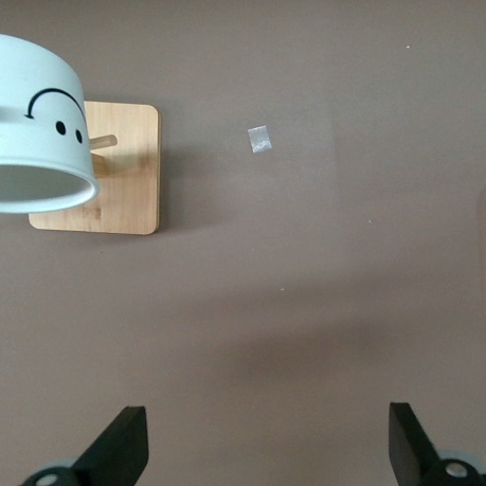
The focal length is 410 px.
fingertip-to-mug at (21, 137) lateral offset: Left 149 mm.
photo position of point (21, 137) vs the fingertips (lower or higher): Higher.
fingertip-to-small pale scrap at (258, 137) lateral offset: Left 38 mm.
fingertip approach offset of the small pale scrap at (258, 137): 370 mm.
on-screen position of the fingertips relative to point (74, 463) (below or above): Above.
